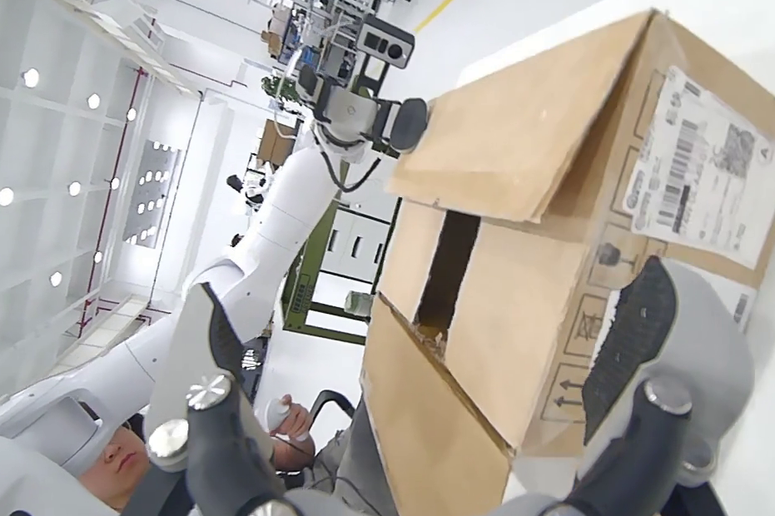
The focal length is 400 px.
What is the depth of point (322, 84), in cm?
40.9
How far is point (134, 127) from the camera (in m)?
5.965
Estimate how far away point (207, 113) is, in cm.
606.2
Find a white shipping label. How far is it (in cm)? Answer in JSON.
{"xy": [706, 161], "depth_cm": 20.9}
